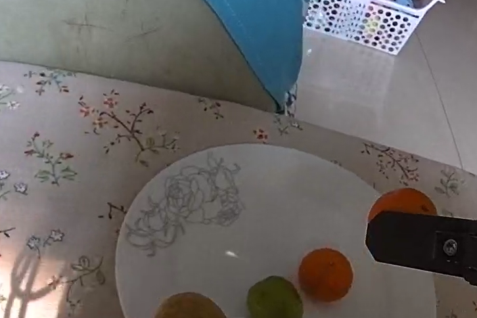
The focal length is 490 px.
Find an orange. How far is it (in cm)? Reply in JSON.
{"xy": [325, 272], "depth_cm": 27.8}
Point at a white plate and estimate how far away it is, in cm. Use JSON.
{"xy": [227, 219], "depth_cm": 32.2}
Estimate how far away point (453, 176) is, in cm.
39.7
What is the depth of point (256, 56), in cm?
35.9
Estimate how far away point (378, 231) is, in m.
0.171
